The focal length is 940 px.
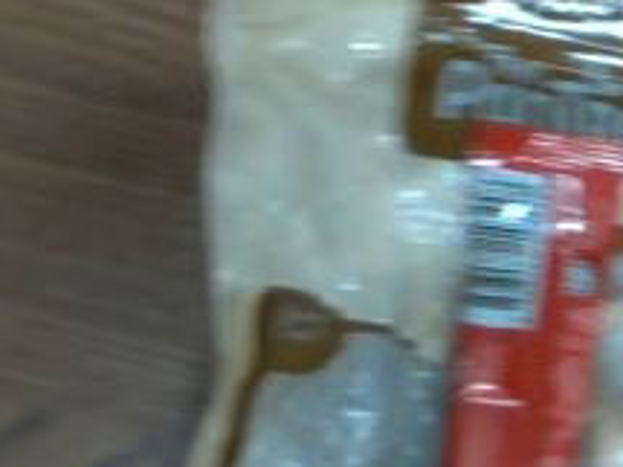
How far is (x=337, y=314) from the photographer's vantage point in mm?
221

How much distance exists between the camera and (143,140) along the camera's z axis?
0.762 feet

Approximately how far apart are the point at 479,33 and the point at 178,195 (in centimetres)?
8.5

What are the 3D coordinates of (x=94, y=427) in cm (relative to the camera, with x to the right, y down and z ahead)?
(-5.4, 4.9, 25.5)

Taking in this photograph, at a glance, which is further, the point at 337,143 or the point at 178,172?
the point at 178,172

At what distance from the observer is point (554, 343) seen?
0.197m

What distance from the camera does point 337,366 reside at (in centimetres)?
22.6

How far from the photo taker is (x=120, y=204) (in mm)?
237

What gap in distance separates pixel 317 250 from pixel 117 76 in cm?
6.4

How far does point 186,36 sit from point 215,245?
0.049 m

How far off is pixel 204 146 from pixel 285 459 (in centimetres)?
7.6

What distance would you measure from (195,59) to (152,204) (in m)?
0.037

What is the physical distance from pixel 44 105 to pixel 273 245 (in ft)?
0.215

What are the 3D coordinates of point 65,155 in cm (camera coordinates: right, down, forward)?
(-5.8, -1.9, 23.6)

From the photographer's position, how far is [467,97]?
0.194 metres

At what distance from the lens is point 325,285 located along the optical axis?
0.218 metres

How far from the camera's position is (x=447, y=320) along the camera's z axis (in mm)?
205

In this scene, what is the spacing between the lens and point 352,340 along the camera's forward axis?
0.736ft

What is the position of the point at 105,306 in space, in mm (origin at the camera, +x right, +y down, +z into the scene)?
(-50, 18, 245)
